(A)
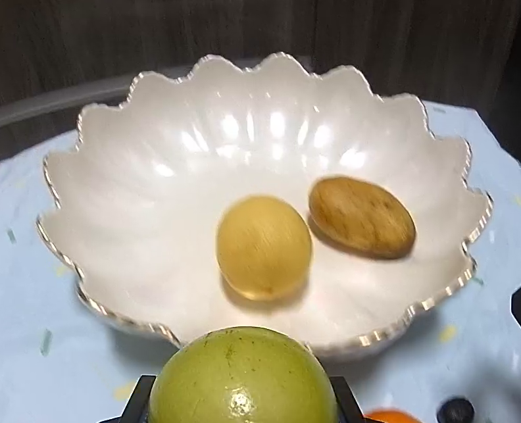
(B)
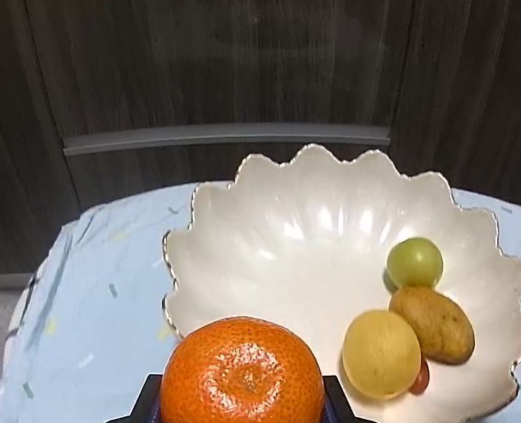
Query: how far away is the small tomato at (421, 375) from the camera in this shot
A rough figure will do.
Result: About 0.25 metres from the camera.
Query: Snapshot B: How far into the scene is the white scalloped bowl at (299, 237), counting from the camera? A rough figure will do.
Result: Depth: 0.37 metres.
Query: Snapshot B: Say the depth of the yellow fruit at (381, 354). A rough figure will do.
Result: 0.23 metres, roughly.
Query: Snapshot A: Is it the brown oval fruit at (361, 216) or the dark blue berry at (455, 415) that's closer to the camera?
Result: Should be the dark blue berry.
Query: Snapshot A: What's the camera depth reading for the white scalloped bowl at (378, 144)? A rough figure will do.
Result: Roughly 0.32 metres.
